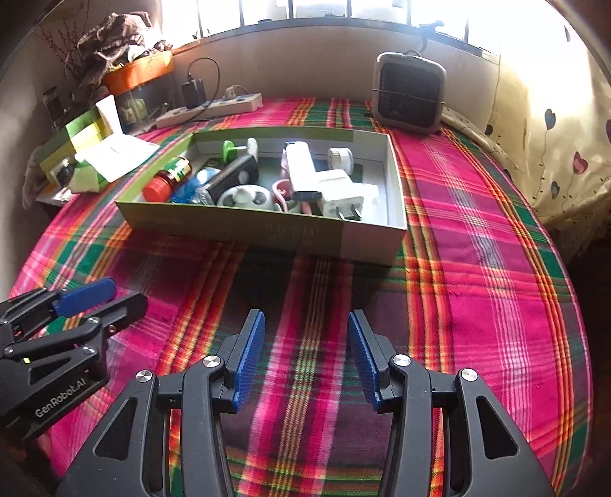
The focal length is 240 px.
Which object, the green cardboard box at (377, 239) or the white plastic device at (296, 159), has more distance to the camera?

The white plastic device.

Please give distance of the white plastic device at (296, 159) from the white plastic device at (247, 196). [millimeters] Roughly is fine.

~53 millimeters.

